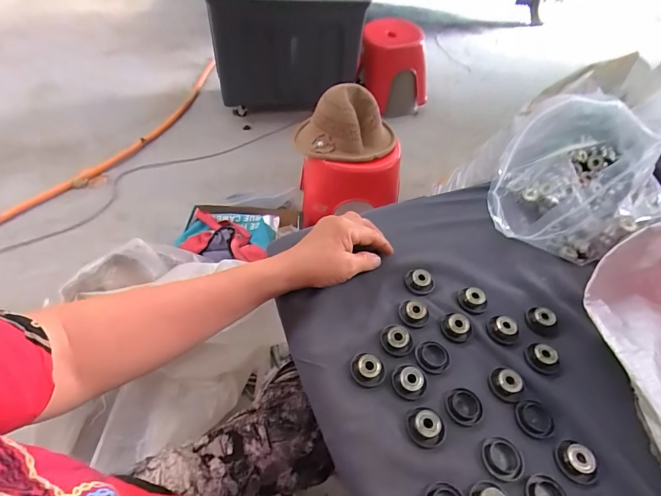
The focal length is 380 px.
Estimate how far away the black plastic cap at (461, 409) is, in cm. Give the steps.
Opposite edges: (463, 388), (463, 426)
Actual size ≈ 3.4 cm
Size in the image = 426 − 388 = 38 px
Distance = focal length × actual size / size in the image = 380 × 3.4 / 38 = 34.0 cm
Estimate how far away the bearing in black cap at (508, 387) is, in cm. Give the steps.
Opposite edges: (488, 384), (524, 384)
Actual size ≈ 3.4 cm
Size in the image = 524 − 488 = 36 px
Distance = focal length × actual size / size in the image = 380 × 3.4 / 36 = 35.9 cm
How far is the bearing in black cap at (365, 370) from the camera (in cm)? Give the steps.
Opposite edges: (350, 369), (384, 369)
Actual size ≈ 3.2 cm
Size in the image = 384 − 350 = 34 px
Distance = focal length × actual size / size in the image = 380 × 3.2 / 34 = 35.8 cm
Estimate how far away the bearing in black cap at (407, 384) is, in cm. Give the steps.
Opposite edges: (391, 382), (426, 382)
Actual size ≈ 3.2 cm
Size in the image = 426 − 391 = 35 px
Distance = focal length × actual size / size in the image = 380 × 3.2 / 35 = 34.7 cm
